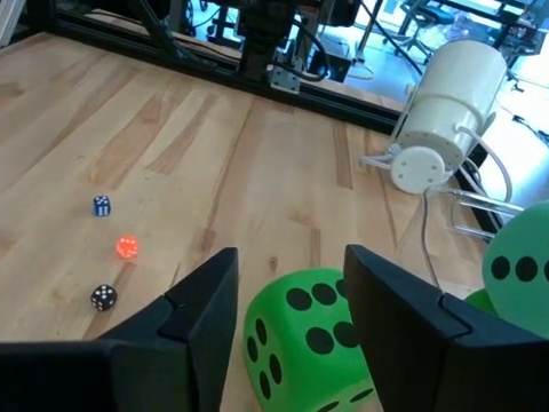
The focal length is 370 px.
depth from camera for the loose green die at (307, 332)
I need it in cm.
about 21.8 cm
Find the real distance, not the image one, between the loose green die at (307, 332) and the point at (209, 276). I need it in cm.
about 14.9 cm
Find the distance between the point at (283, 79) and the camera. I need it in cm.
about 64.8 cm
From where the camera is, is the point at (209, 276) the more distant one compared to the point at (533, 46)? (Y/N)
N
